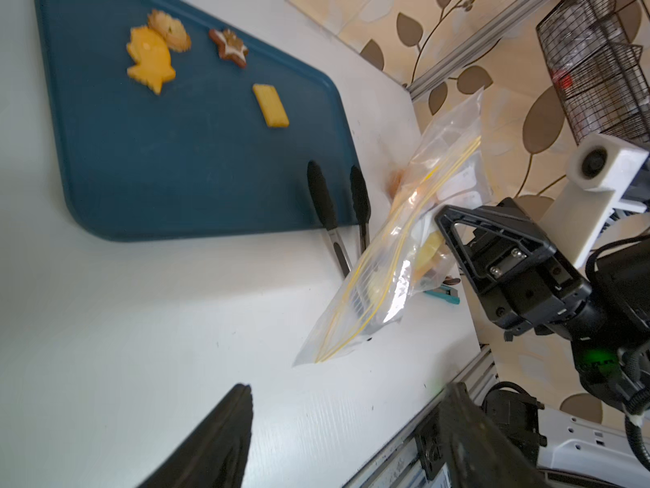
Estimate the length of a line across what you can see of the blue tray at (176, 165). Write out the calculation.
True span ≈ 39.2 cm
Edge pixels: (53, 122), (341, 104)
Apparent span = √((341 − 53)² + (122 − 104)²) = 289 px
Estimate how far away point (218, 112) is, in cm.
32.6
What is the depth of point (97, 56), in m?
0.253
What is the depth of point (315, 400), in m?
0.319
